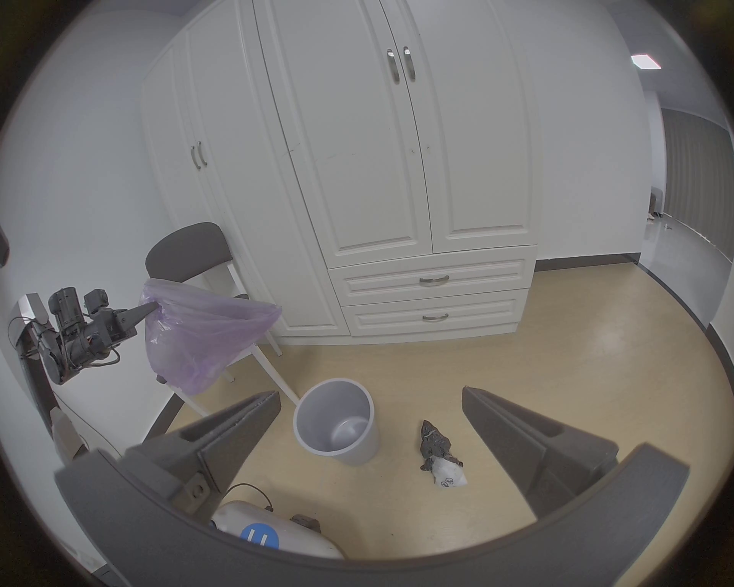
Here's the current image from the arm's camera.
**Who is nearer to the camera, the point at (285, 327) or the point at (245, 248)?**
The point at (245, 248) sits closer.

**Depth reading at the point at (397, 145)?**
Looks like 0.489 meters.

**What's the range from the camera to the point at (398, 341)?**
Roughly 0.940 meters from the viewpoint.

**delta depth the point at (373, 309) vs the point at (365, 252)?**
Something like 0.143 meters.

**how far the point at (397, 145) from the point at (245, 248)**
Straight line: 0.708 meters.

